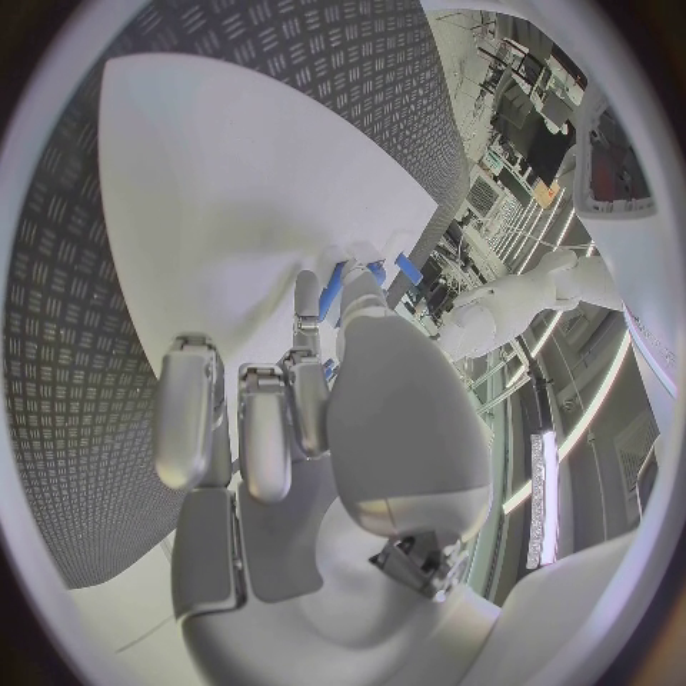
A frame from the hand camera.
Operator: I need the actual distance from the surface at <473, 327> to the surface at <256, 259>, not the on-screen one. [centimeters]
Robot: 39.8 centimeters
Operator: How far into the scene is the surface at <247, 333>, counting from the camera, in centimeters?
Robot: 11.9 centimeters
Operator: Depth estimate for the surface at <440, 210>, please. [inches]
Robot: 12.6 inches
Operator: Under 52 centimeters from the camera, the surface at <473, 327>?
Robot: yes
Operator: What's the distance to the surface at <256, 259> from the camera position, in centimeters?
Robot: 8.8 centimeters
